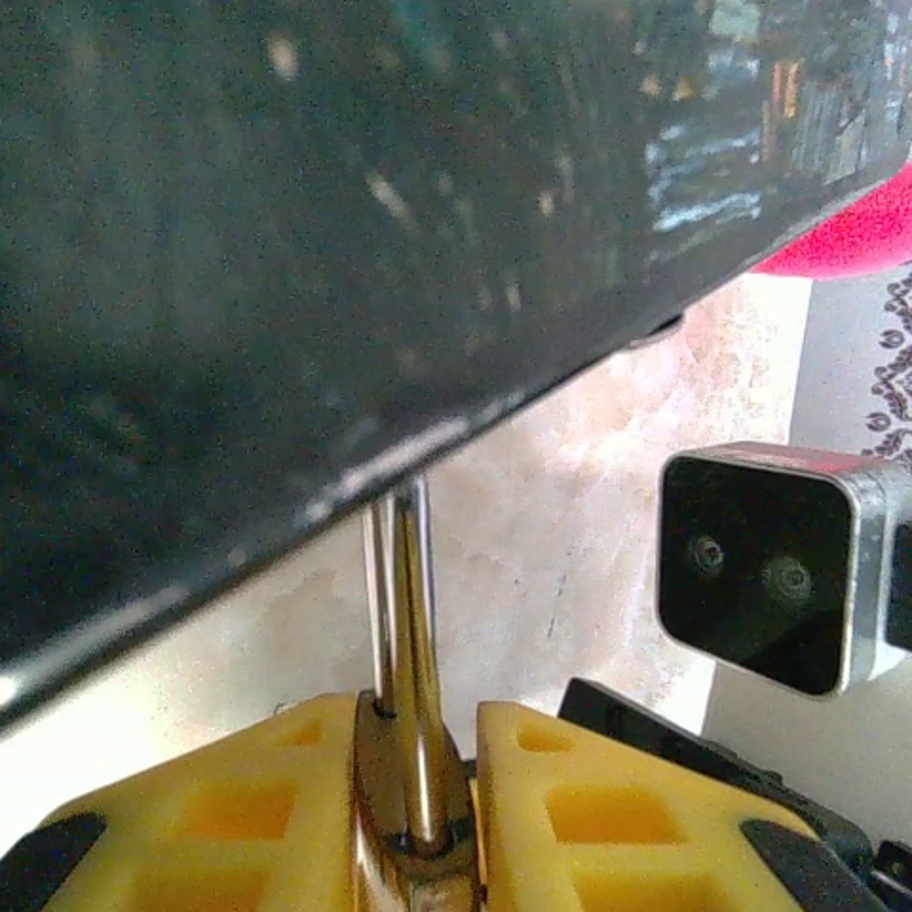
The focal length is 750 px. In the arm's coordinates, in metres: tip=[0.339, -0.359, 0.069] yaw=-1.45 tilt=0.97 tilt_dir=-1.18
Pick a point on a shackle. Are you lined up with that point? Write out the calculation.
Shackle: pixel (399, 608)
Going straight down, the gripper lands at: (421, 735)
Gap right in the image ~ -0.003 m
Gap up in the image ~ 0.018 m
Image right, in the arm's axes = (cos(yaw), sin(yaw)) = (cos(-1.45), sin(-1.45)) = (0.121, -0.993)
Image up, in the arm's axes = (-sin(yaw), cos(yaw)) = (0.993, 0.121)
Move = gap right * image right + gap up * image up = -0.003 * (0.121, -0.993) + 0.018 * (0.993, 0.121) = (0.018, 0.005) m
New position = tip + move = (0.339, -0.359) + (0.018, 0.005) = (0.357, -0.354) m
Length of the move = sqrt(0.018**2 + 0.005**2) = 0.019 m
Lined up (within 0.02 m)? 0.019 < 0.02, so yes
